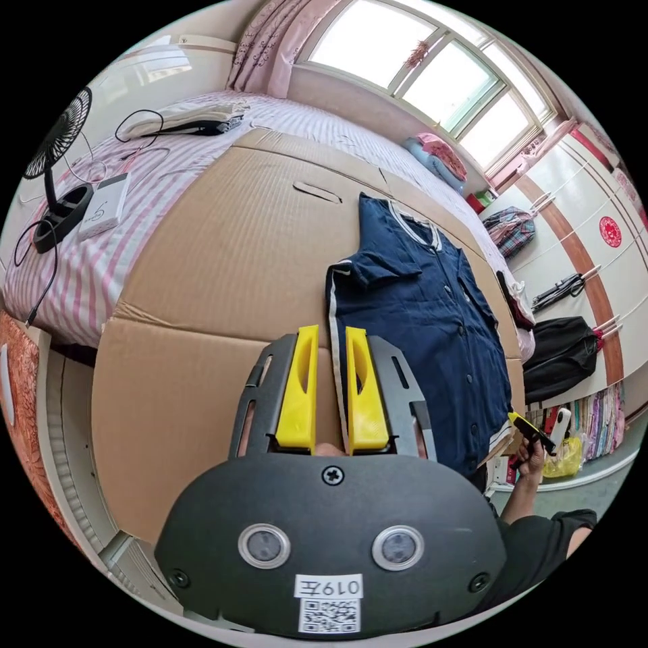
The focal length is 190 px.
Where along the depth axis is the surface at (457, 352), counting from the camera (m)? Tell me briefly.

0.398 m, roughly.

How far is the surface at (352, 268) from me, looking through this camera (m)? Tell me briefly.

It's 0.314 m away.

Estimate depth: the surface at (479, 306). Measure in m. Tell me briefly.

It's 0.559 m away.

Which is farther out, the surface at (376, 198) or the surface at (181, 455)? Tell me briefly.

The surface at (376, 198) is further.

